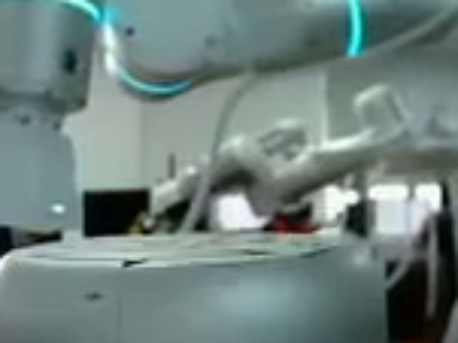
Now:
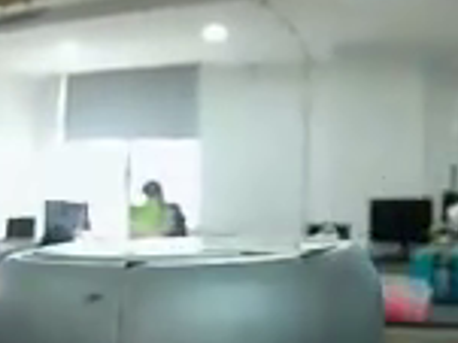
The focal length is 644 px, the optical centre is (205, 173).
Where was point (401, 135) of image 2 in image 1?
[117, 124]
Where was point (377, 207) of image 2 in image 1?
[91, 200]
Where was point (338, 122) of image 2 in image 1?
hidden
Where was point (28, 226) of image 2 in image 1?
out of view
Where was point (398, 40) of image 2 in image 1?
hidden
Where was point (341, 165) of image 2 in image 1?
hidden
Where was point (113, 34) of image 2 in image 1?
out of view
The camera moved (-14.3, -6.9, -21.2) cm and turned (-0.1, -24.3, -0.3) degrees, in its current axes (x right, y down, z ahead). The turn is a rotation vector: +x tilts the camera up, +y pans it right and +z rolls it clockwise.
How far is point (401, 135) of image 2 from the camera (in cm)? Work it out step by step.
In image 1: (117, 124)
Lens distortion: too large to triangulate
Depth ≈ 473.7 cm
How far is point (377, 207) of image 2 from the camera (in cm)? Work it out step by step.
In image 1: (91, 200)
Lens distortion: small
Without the rotation = (91, 200) rotated by (0.1, 24.3, 0.3) degrees = (369, 199)
Parallax in x = 369 − 377 = -8 px, too small to triangulate
Depth ≈ 463.3 cm
